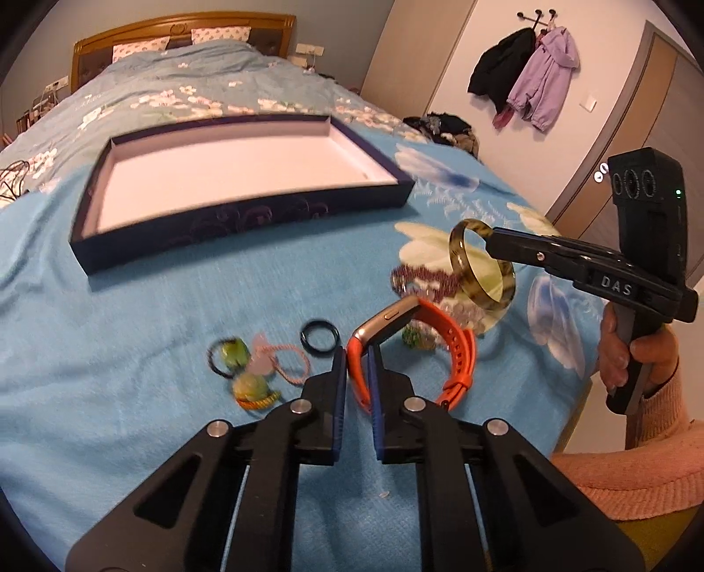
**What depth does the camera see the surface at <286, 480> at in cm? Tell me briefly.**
It's roughly 4.8cm from the lens.

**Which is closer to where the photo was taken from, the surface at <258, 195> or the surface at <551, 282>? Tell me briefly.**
Looks like the surface at <258, 195>.

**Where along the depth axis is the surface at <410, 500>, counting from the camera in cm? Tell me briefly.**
I'd say 10.1cm.

